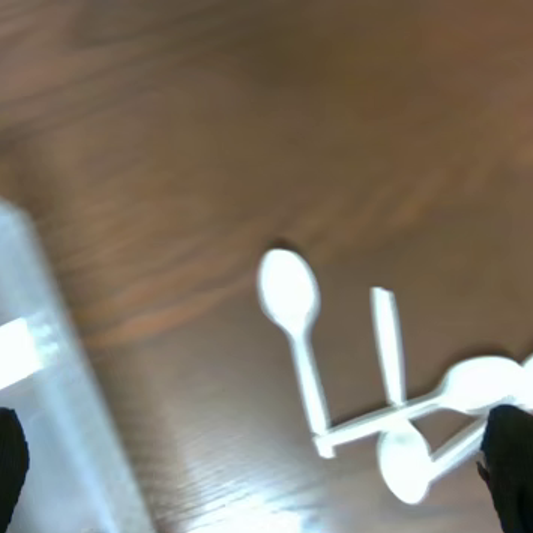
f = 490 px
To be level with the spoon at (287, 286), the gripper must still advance 28.1 centimetres.
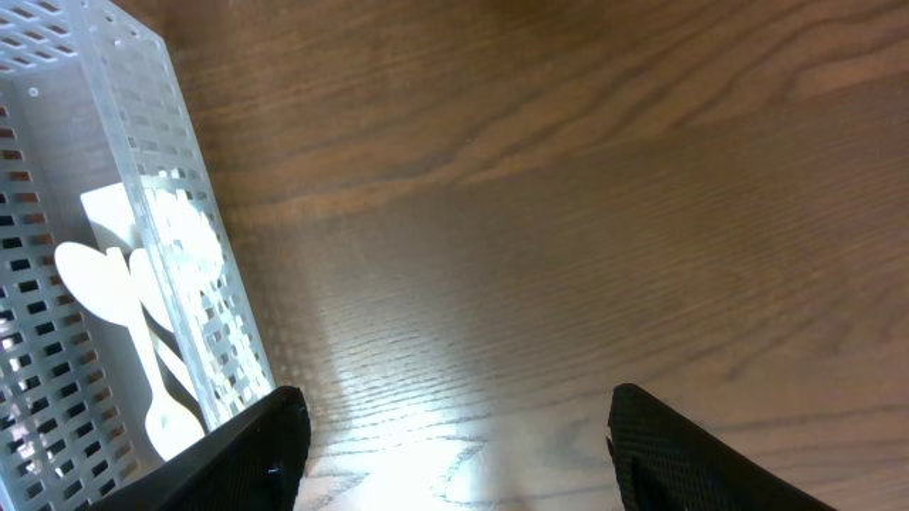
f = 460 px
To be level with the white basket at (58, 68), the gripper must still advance 23.8 centimetres.
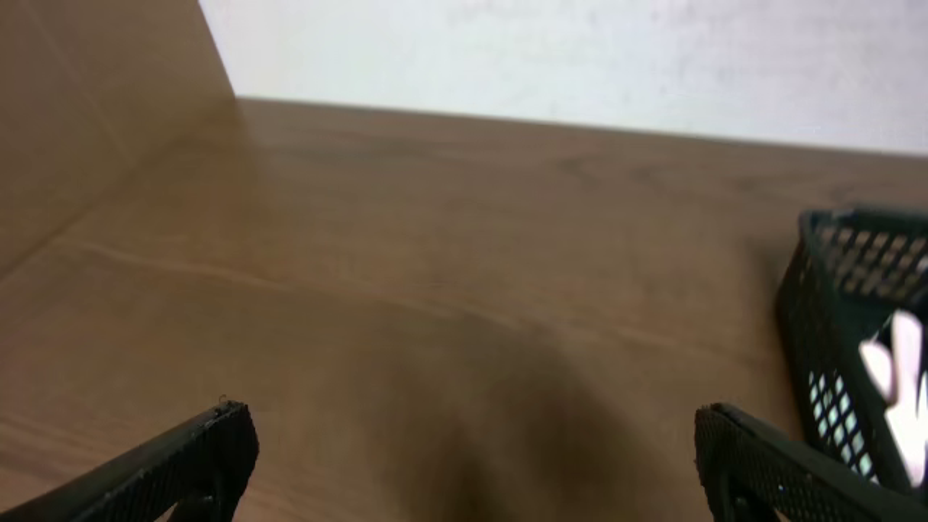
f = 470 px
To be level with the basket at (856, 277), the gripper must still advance 26.3 centimetres.
